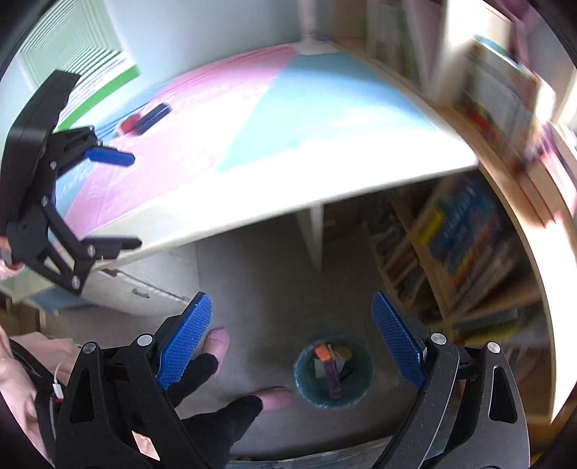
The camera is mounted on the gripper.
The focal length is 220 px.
Input: How far is pixel (149,114) from me, looking through this camera? Give it in m.
Output: In camera coordinates, pixel (149,114) has a depth of 0.374 meters.
Input: How far into the scene is pixel (456,254), counting from the camera? Give it in m.
Output: Looking through the camera, pixel (456,254) is about 0.471 meters away.
Input: Out of pixel (423,299) and pixel (303,126), which is closer in?
Output: Between pixel (423,299) and pixel (303,126), the lens is nearest to pixel (303,126).
Input: how far past pixel (293,183) is pixel (382,241), depth-wise
Give it in m.
Output: Subtracting the depth of pixel (293,183) from that of pixel (382,241) gives 0.609 meters.
Input: how far apart pixel (175,241) and pixel (456,254)
Give it in m.
Output: The straight-line distance between pixel (175,241) and pixel (456,254) is 0.627 meters.
Input: If I'm looking through this camera, how far away is pixel (175,241)? Give it in m.
Output: Seen from the camera, pixel (175,241) lies at a depth of 0.241 meters.
